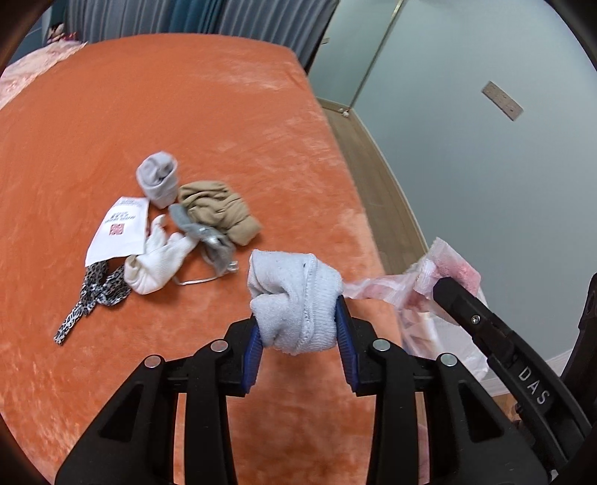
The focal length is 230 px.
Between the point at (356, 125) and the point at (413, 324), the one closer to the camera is the point at (413, 324).
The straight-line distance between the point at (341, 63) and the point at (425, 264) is 205.7 centimeters.
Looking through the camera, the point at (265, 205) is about 30.7 centimeters away.
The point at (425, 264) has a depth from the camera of 13.2 centimeters.
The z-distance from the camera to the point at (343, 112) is 181.3 centimeters.
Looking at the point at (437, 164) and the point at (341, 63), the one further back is the point at (341, 63).
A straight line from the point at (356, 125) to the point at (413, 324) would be 184.8 centimeters long.
